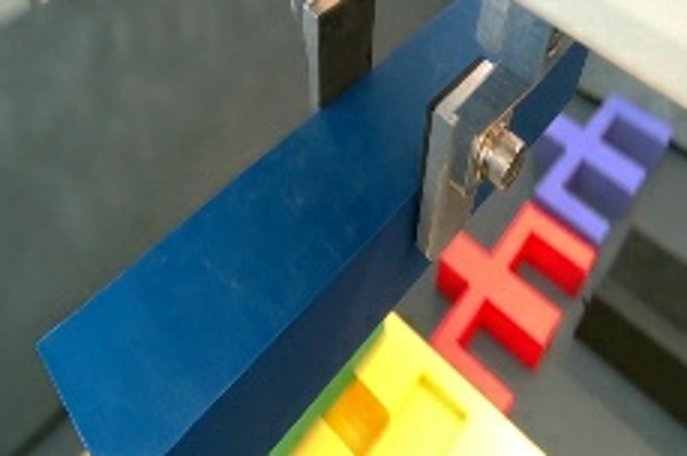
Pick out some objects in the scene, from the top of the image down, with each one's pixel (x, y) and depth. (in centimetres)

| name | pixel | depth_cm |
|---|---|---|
| purple plastic piece | [595, 172] | 45.3 |
| red plastic piece | [487, 292] | 38.4 |

